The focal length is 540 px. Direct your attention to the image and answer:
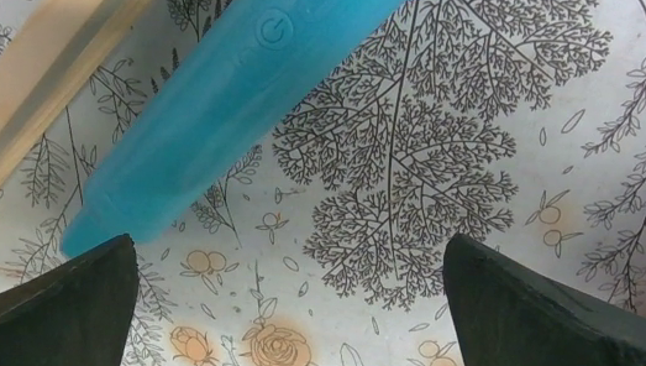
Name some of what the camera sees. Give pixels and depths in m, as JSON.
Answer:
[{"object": "cyan microphone", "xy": [285, 41], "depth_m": 0.132}]

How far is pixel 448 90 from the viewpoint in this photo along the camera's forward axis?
17.0cm

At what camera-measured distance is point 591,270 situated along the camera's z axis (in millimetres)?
190

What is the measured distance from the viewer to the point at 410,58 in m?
0.168

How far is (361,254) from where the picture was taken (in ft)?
0.655

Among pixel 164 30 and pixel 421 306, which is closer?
pixel 164 30

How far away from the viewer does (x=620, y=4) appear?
0.154m

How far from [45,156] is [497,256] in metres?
0.168

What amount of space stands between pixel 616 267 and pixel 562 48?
0.262 ft

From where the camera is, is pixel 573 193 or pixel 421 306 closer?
pixel 573 193

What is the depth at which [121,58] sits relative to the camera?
18.0 cm

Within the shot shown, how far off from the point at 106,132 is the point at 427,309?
0.451 ft

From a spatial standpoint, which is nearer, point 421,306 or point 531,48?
point 531,48

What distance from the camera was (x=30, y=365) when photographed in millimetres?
86

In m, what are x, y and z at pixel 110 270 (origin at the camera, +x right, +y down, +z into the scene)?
(-0.050, 0.021, 0.124)

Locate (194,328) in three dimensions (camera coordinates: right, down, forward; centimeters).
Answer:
(-5.5, 6.2, 22.6)

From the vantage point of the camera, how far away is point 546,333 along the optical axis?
92 millimetres

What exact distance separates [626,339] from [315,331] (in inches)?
5.98
